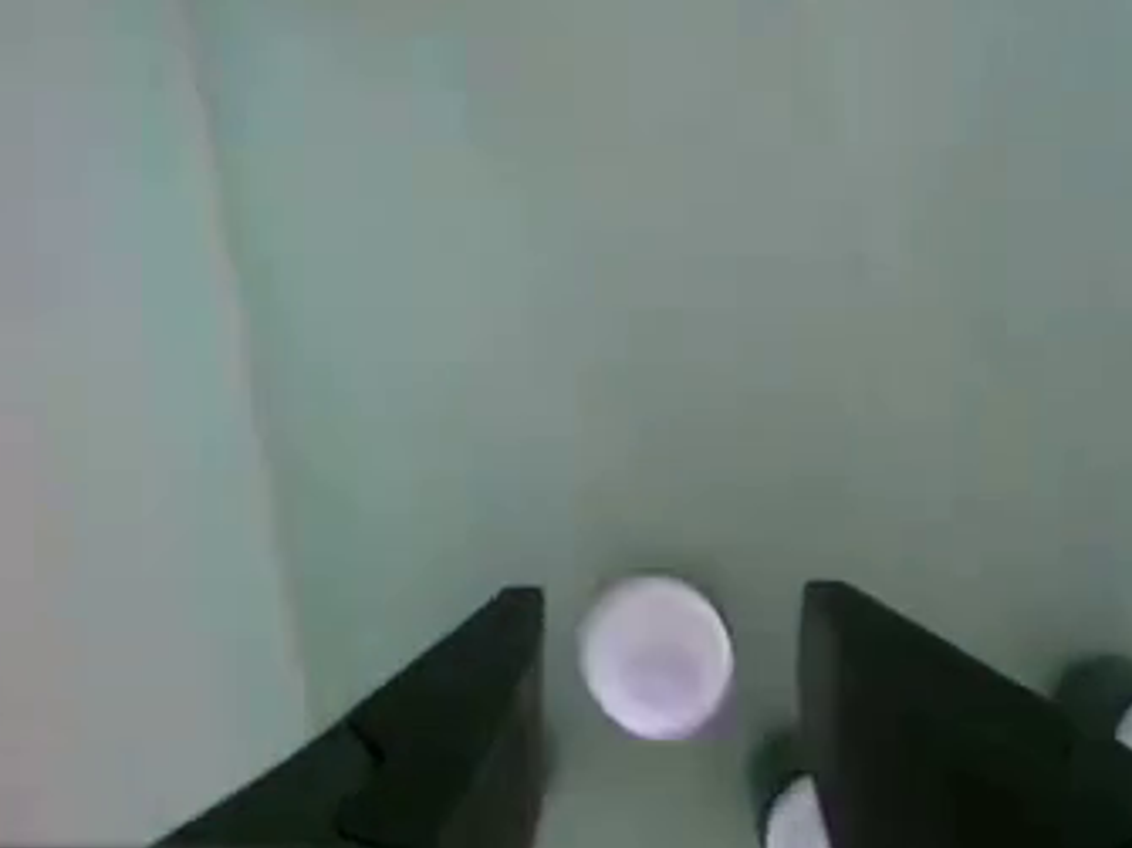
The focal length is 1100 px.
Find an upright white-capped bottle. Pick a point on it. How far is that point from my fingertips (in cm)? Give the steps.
Where the fingertips would meet: at (686, 631), depth ≈ 11.0 cm
Upright white-capped bottle: at (660, 653), depth ≈ 13.7 cm
Ahead = object depth - fingertip depth = 13.7 - 11.0 = 2.7 cm
Right of the fingertips ≈ -0.1 cm
Down from the fingertips ≈ 0.8 cm
Total distance = sqrt(ahead^2 + right^2 + down^2) = sqrt(2.7^2 + (-0.1)^2 + 0.8^2) = 2.8 cm
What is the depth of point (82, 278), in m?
0.173
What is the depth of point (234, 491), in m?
0.170
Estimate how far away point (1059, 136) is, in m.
0.163
